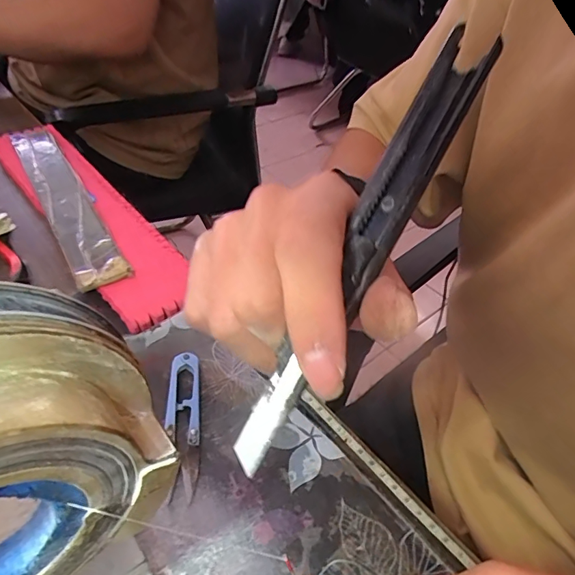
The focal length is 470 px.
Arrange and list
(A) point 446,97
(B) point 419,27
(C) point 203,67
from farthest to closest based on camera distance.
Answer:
(B) point 419,27 > (C) point 203,67 > (A) point 446,97

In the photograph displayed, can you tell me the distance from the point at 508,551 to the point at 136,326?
341 mm

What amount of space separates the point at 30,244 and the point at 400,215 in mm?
379

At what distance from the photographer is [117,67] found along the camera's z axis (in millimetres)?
674

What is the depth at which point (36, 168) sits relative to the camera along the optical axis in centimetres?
46.4

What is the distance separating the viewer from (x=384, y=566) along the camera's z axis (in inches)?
10.30

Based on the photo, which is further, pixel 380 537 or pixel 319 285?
pixel 380 537

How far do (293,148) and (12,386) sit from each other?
184.7 cm

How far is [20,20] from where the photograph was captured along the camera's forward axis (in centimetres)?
56.7

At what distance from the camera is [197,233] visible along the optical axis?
1.478 metres

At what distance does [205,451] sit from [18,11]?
56.5 cm

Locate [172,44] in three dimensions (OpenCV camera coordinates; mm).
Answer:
(-177, -374, 716)

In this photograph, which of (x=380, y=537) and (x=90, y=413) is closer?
(x=90, y=413)

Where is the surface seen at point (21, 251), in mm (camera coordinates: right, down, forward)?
(-233, -31, 408)

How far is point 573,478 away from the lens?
0.305 meters

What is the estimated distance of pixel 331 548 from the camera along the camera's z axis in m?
0.267

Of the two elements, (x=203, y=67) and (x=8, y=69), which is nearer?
(x=8, y=69)

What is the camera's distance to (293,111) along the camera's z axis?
1.915m

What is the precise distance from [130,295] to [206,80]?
63.9 cm

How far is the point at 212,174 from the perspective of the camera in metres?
0.946

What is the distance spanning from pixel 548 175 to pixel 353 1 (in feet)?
5.375

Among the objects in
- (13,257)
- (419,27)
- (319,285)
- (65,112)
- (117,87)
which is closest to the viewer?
(319,285)

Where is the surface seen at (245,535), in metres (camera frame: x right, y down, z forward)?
(-0.024, 0.142, 0.267)
